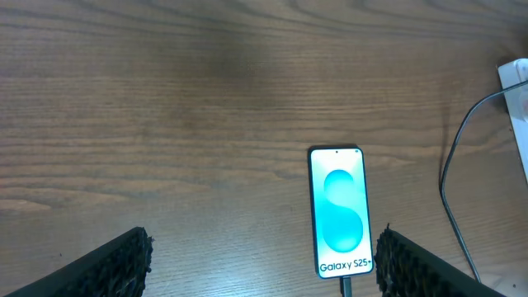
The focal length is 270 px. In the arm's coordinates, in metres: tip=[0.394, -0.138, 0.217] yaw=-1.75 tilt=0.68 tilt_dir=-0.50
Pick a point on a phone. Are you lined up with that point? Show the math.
Phone: at (336, 163)
Spot straight below the gripper: (216, 212)
Gap right in the image ≈ 0.146 m
Gap up in the image ≈ 0.061 m
Image right, in the arm's axes = (cos(yaw), sin(yaw)) = (cos(-1.75), sin(-1.75)) = (-0.178, -0.984)
Image up, in the arm's axes = (-sin(yaw), cos(yaw)) = (0.984, -0.178)
Move = gap right · image right + gap up · image up = 0.146 · (-0.178, -0.984) + 0.061 · (0.984, -0.178) = (0.034, -0.155) m
Goal = tip + move = (0.394, -0.138) + (0.034, -0.155) = (0.428, -0.293) m
Length of the move = √(0.034² + (-0.155)²) = 0.159 m
Lined up (within 0.02 m)? 0.159 ≥ 0.02, so no
